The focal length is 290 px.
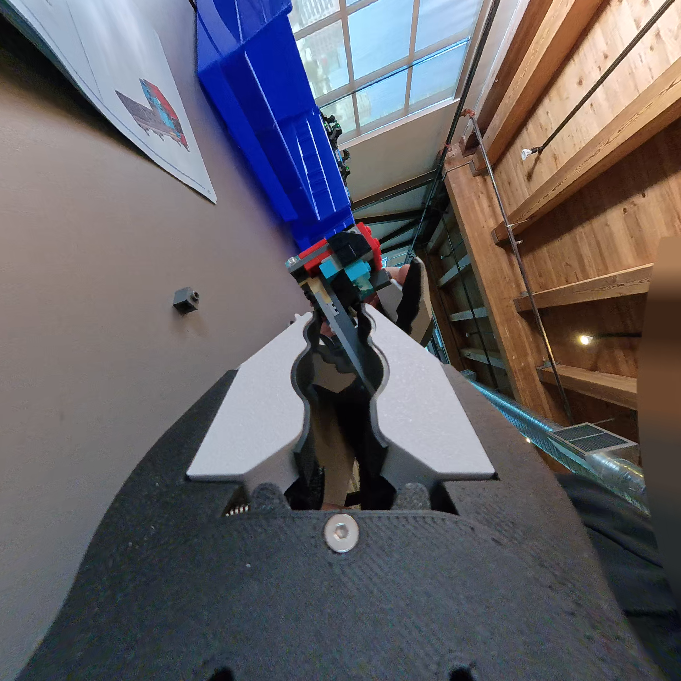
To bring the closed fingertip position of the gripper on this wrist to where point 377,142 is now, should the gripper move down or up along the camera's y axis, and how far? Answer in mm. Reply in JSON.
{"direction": "up", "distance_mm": 2873}

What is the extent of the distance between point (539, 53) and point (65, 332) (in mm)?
4382

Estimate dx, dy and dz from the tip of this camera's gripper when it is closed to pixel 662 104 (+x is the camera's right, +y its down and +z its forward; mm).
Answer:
(2181, -1584, 1782)

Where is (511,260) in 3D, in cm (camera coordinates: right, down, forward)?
(288.6, -134.9, 481.8)

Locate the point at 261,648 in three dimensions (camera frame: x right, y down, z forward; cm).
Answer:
(-1.1, 4.2, 3.9)

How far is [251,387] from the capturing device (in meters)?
0.087

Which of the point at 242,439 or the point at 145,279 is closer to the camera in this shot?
the point at 242,439

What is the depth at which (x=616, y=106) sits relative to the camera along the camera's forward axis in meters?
2.533

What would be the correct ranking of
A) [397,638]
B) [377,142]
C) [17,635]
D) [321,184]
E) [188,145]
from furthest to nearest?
[377,142] → [321,184] → [188,145] → [17,635] → [397,638]

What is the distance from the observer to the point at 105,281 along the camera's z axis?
0.109 meters

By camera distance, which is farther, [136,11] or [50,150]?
[136,11]

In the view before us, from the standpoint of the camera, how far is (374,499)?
0.311 metres

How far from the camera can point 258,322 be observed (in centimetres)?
23.2

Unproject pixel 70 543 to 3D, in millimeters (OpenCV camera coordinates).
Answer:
(-71, 53, 75)

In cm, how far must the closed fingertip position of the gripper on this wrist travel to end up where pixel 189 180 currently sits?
14.4

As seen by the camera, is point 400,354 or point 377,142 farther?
point 377,142

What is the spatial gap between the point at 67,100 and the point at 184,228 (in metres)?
0.065

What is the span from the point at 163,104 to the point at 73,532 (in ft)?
0.800

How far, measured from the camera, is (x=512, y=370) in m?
4.842

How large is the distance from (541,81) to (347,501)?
4609 mm

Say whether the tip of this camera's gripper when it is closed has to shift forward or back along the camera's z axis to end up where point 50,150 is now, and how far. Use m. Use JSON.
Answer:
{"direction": "back", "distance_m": 0.049}

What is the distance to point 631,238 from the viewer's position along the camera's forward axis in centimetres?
278.2

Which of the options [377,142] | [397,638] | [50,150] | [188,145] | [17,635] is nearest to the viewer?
[397,638]

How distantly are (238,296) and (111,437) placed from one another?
0.137 metres

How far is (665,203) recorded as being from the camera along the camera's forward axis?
239.4 cm

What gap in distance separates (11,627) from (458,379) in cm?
12.1

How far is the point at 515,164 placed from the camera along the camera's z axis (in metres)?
4.146
